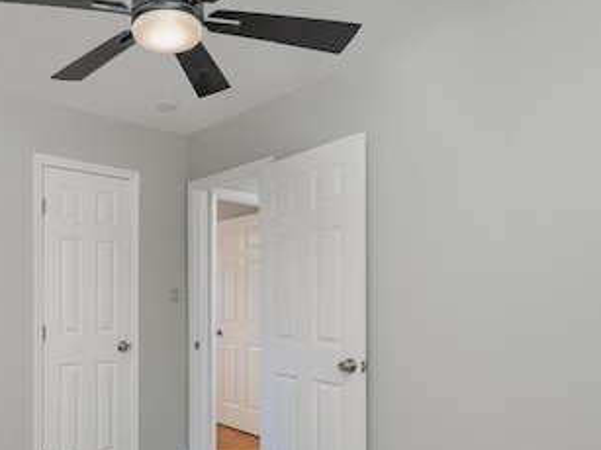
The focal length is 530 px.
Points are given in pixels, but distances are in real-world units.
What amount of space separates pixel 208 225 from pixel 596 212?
2.41 meters

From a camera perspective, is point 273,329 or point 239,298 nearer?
point 273,329

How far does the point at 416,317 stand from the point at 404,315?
0.06m

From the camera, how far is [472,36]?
2.65 m

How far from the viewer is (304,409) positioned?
289 centimetres

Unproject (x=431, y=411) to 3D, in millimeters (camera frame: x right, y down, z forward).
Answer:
(580, 875, 2540)

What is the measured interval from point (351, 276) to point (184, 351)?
1.60m

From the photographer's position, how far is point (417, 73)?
2.80 meters

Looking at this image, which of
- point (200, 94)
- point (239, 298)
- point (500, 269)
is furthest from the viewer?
point (239, 298)

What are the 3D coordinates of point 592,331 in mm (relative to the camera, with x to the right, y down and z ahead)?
(1027, 413, 2195)

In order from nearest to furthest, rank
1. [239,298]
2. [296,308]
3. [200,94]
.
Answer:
1. [200,94]
2. [296,308]
3. [239,298]

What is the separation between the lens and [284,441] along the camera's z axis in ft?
9.73

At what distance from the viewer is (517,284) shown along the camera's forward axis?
7.83ft

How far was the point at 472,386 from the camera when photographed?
8.01 ft

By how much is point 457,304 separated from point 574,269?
1.51ft

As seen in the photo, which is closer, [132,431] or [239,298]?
[132,431]

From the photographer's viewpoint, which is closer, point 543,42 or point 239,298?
point 543,42

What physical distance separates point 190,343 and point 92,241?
3.51ft

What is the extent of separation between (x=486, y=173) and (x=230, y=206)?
3357 millimetres

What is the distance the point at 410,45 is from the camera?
9.31 ft

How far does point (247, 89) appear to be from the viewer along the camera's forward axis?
3.23 m

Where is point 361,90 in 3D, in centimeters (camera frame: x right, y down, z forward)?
(27, -67, 299)

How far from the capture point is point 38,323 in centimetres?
293
